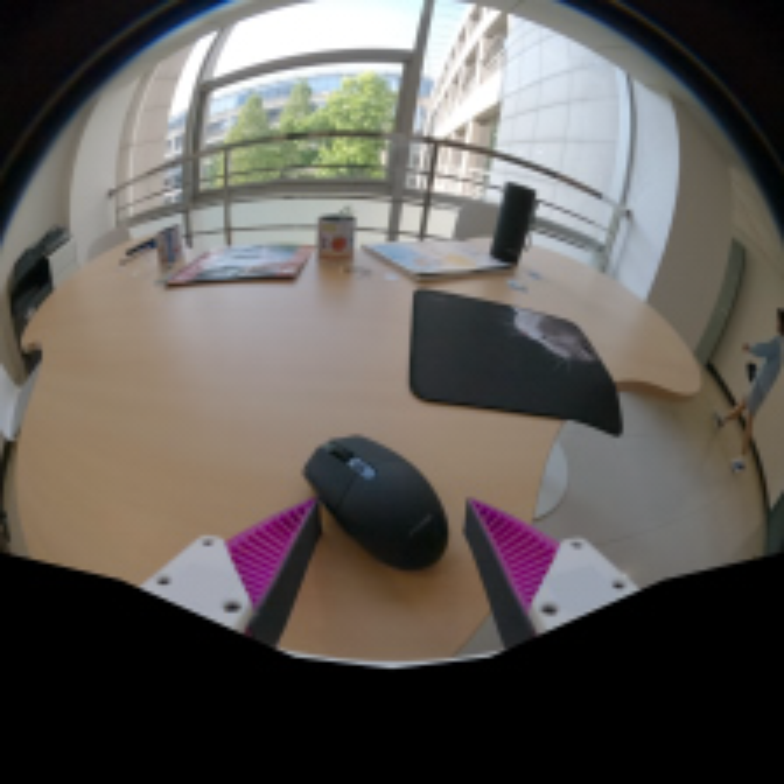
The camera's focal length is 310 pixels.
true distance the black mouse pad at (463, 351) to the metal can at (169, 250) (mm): 692
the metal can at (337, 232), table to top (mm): 86
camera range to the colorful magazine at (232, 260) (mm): 508
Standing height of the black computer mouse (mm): 40
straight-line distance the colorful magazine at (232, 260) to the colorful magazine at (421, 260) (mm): 374
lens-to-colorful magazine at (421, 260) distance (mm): 545
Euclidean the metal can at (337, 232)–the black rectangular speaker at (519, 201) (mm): 434
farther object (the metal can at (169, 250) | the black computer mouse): metal can
